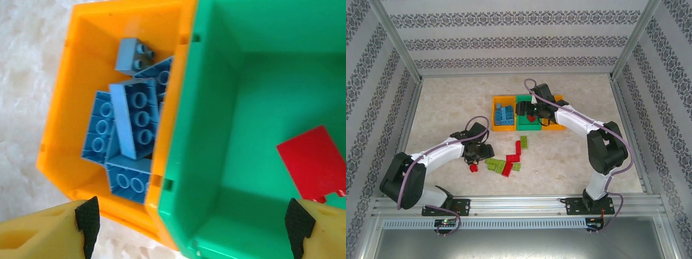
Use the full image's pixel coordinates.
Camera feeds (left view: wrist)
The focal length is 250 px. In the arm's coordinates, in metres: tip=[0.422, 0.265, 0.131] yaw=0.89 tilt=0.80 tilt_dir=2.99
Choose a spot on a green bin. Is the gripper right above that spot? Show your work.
Green bin: at (240, 3)
Going straight down, the gripper lands at: (258, 191)
Error right in the image ≈ 0.013 m (measured in the arm's xy plane; from this camera angle, the point appears left of the landing spot)
Error up in the image ≈ 0.115 m
Image right, in the arm's axes = (cos(yaw), sin(yaw)) = (cos(0.89), sin(0.89)) = (0.629, 0.777)
Image up, in the arm's axes = (-sin(yaw), cos(yaw)) = (-0.777, 0.629)
Move = error right × image right + error up × image up = 0.013 × (0.629, 0.777) + 0.115 × (-0.777, 0.629) = (-0.081, 0.082) m
Target = tip + move = (0.422, 0.265) + (-0.081, 0.082) = (0.341, 0.347) m
Distance to move = √((-0.081)² + 0.082²) = 0.115 m
Lined up (within 0.02 m)? 0.115 ≥ 0.02, so no
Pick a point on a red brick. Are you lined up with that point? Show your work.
Red brick: at (315, 161)
Going straight down, the gripper lands at: (258, 191)
Error right in the image ≈ 0.043 m
Error up in the image ≈ 0.020 m
Image right, in the arm's axes = (cos(yaw), sin(yaw)) = (cos(0.89), sin(0.89)) = (0.629, 0.777)
Image up, in the arm's axes = (-sin(yaw), cos(yaw)) = (-0.777, 0.629)
Move = error right × image right + error up × image up = 0.043 × (0.629, 0.777) + 0.020 × (-0.777, 0.629) = (0.012, 0.046) m
Target = tip + move = (0.422, 0.265) + (0.012, 0.046) = (0.434, 0.311) m
Distance to move = √(0.012² + 0.046²) = 0.048 m
Lined up (within 0.02 m)? 0.048 ≥ 0.02, so no
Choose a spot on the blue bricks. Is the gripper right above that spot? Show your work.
Blue bricks: at (129, 131)
Going straight down, the gripper lands at: (258, 191)
Error right in the image ≈ -0.087 m
Error up in the image ≈ 0.047 m
Image right, in the arm's axes = (cos(yaw), sin(yaw)) = (cos(0.89), sin(0.89)) = (0.629, 0.777)
Image up, in the arm's axes = (-sin(yaw), cos(yaw)) = (-0.777, 0.629)
Move = error right × image right + error up × image up = -0.087 × (0.629, 0.777) + 0.047 × (-0.777, 0.629) = (-0.091, -0.038) m
Target = tip + move = (0.422, 0.265) + (-0.091, -0.038) = (0.331, 0.227) m
Distance to move = √((-0.091)² + (-0.038)²) = 0.099 m
Lined up (within 0.02 m)? 0.099 ≥ 0.02, so no
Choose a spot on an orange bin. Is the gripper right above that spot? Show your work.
Orange bin: at (63, 122)
Going straight down, the gripper lands at: (258, 191)
Error right in the image ≈ -0.142 m
Error up in the image ≈ 0.056 m
Image right, in the arm's axes = (cos(yaw), sin(yaw)) = (cos(0.89), sin(0.89)) = (0.629, 0.777)
Image up, in the arm's axes = (-sin(yaw), cos(yaw)) = (-0.777, 0.629)
Move = error right × image right + error up × image up = -0.142 × (0.629, 0.777) + 0.056 × (-0.777, 0.629) = (-0.133, -0.075) m
Target = tip + move = (0.422, 0.265) + (-0.133, -0.075) = (0.289, 0.190) m
Distance to move = √((-0.133)² + (-0.075)²) = 0.153 m
Lined up (within 0.02 m)? 0.153 ≥ 0.02, so no
